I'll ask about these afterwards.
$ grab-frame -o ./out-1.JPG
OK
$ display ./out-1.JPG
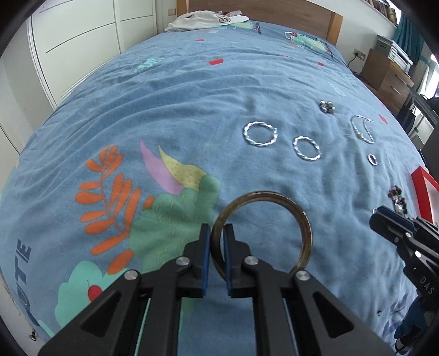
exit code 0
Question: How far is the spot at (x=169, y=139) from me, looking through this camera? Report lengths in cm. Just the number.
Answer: 18.4

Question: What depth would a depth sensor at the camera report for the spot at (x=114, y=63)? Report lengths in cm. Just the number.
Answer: 41.6

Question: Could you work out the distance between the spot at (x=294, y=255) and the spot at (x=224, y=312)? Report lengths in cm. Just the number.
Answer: 7.7

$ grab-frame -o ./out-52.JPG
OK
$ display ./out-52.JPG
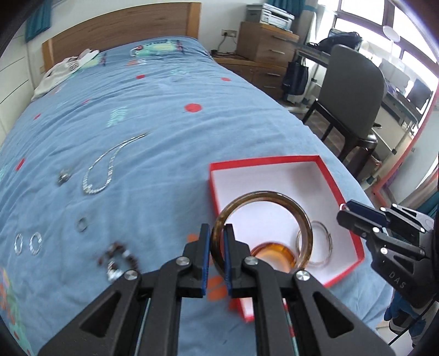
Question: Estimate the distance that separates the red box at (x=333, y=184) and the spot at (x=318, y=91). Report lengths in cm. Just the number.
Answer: 169.2

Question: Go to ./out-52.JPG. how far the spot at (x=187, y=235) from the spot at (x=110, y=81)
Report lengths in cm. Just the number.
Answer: 74.1

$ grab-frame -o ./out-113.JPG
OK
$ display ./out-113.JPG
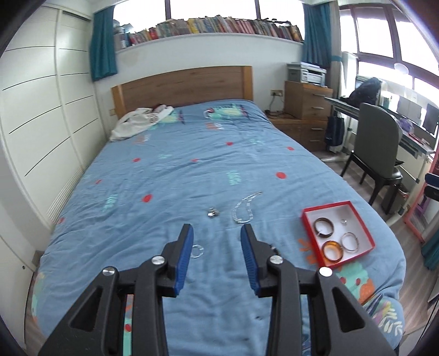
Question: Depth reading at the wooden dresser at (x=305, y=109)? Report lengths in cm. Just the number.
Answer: 155.6

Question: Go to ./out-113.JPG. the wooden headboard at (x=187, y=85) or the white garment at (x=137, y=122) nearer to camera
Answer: white garment

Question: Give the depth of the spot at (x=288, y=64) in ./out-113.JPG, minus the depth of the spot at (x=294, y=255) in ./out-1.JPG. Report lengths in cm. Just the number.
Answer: 139.4

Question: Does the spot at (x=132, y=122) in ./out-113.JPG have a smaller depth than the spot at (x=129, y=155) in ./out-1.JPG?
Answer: Nope

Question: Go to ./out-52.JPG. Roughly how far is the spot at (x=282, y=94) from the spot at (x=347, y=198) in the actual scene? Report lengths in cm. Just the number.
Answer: 180.4

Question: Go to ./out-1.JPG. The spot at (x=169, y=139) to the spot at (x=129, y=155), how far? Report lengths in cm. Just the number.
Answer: 5.1

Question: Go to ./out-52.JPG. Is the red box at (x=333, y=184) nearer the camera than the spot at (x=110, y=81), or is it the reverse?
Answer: red box at (x=333, y=184)

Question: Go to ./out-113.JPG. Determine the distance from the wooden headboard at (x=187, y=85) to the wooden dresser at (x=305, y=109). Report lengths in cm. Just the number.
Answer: 131.0

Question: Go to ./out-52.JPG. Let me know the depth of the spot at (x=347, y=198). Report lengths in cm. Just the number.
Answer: 27.1

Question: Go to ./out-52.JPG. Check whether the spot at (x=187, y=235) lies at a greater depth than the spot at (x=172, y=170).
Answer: Nope

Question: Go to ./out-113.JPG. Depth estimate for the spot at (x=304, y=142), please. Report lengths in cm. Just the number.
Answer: 179.2

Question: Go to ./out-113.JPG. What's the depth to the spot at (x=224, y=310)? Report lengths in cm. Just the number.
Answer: 30.2

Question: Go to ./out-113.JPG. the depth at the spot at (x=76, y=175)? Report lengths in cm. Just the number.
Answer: 109.3

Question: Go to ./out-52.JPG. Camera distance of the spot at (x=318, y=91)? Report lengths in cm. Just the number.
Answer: 132.2

